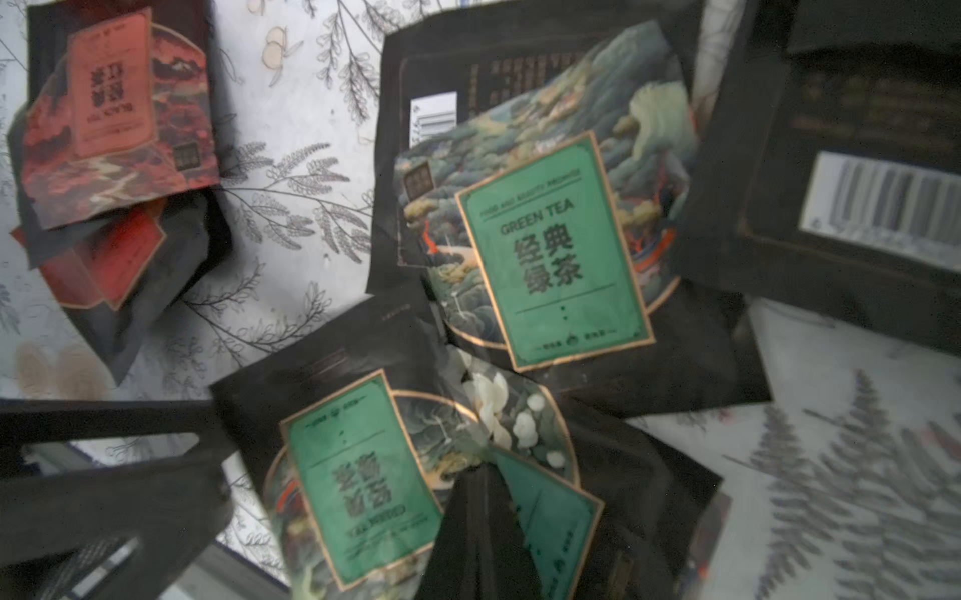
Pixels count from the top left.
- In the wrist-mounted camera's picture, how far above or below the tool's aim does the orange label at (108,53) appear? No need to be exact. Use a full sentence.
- In the tool frame, the up-or-down offset from the tool line to the orange label at (108,53) is 11 centimetres up.
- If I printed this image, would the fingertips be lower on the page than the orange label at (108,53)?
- Yes.
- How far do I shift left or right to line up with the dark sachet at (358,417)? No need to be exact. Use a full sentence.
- The horizontal offset in the image from the tool tip to the dark sachet at (358,417) is 4 centimetres left.
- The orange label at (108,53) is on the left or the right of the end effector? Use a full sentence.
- For alignment with the orange label at (108,53), the direction of travel is left.
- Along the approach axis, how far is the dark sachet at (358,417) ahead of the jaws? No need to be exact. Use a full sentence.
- The dark sachet at (358,417) lies ahead of the gripper tips, along the gripper axis, by 1 centimetre.
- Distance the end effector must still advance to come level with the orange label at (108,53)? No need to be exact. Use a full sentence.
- The approach-axis offset between the TCP and the orange label at (108,53) is 9 centimetres.
